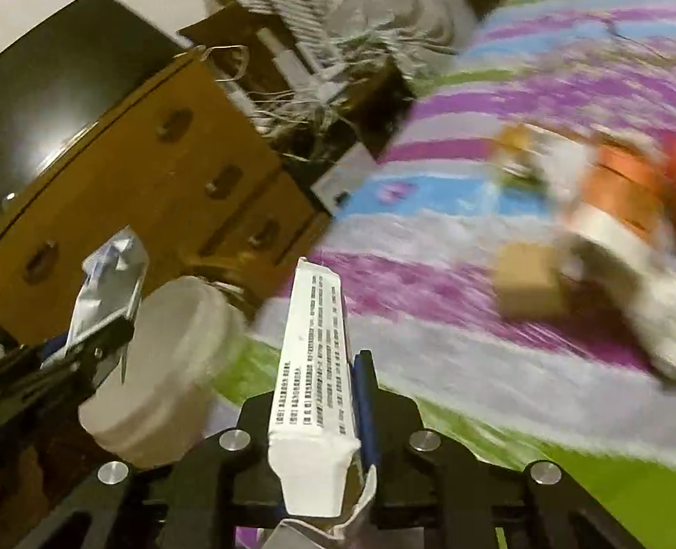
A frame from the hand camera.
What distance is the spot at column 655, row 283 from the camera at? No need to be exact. ~155mm
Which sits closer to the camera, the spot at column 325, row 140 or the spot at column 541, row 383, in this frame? The spot at column 541, row 383
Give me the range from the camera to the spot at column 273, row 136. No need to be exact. ~1039mm
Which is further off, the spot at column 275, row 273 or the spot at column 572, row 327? The spot at column 275, row 273
